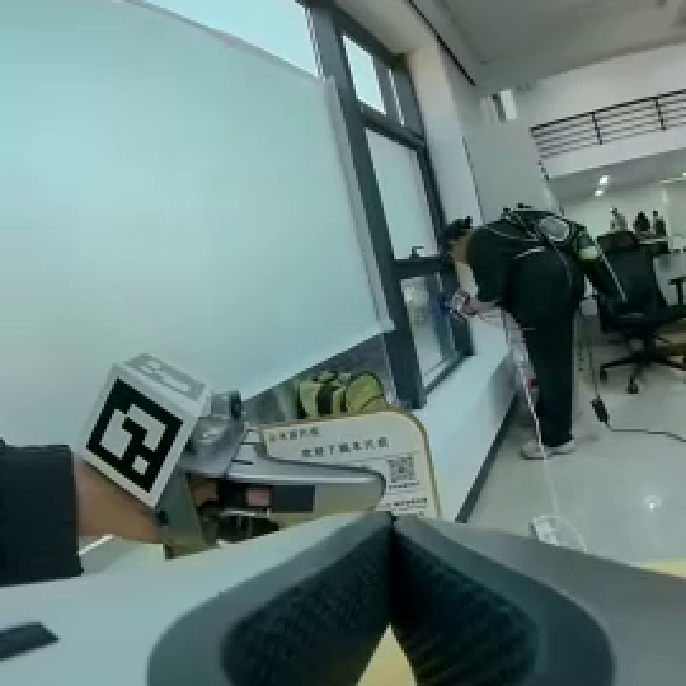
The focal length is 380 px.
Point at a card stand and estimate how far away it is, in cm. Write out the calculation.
Position in the image: (334, 456)
Endpoints: (261, 443), (430, 465)
Span in the image = sqrt((430 - 261)^2 + (465 - 443)^2) = 170 px
Actual span: about 12.2 cm
Distance from the camera = focal length * actual span / span in the image = 380 * 12.2 / 170 = 27.3 cm
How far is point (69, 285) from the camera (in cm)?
66.5
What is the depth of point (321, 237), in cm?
147.4
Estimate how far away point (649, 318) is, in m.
2.16
